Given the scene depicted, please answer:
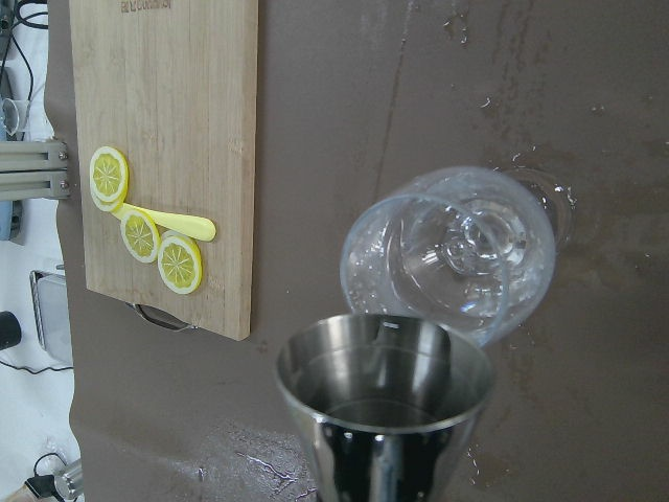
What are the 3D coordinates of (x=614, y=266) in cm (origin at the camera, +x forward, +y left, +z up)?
(31.4, -18.0, -0.8)

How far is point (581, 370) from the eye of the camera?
33.6 cm

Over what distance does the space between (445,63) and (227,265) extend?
0.26 meters

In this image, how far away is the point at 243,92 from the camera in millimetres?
416

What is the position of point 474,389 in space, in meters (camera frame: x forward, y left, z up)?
(0.166, -0.047, -0.046)

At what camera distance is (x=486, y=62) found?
0.33 meters

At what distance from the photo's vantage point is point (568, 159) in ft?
1.03

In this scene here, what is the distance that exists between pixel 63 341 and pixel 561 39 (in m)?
0.81

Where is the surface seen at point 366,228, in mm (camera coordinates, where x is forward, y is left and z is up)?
(182, -12, 9)

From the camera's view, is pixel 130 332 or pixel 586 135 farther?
pixel 130 332

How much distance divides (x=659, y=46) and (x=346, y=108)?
20.8 centimetres

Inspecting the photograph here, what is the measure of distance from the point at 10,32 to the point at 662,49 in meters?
0.86

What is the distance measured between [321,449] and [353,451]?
0.01 m

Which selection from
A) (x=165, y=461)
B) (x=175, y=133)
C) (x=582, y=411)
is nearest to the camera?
(x=582, y=411)

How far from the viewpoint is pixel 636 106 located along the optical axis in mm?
292

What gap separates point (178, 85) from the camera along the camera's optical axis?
17.69 inches

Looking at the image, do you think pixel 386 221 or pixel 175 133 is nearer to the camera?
pixel 386 221

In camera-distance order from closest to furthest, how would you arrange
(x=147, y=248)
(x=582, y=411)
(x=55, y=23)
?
(x=582, y=411)
(x=147, y=248)
(x=55, y=23)

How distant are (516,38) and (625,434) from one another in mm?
276

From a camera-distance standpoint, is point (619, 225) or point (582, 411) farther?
point (582, 411)

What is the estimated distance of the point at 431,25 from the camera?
1.122 feet

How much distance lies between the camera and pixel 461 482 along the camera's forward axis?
39.9cm

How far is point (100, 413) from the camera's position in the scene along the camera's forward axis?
64.7cm
